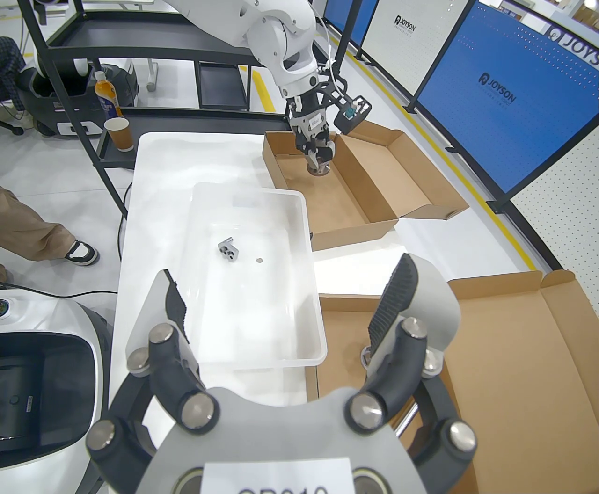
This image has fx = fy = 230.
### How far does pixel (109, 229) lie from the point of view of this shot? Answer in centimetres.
112.0 cm.

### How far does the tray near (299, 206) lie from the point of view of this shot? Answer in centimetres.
40.8 cm.

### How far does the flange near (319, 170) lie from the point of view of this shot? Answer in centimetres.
53.4 cm.

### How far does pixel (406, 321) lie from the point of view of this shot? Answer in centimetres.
7.6 cm.

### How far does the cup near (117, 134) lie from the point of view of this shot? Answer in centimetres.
75.0 cm.

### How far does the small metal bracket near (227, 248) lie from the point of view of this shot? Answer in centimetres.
42.4 cm.

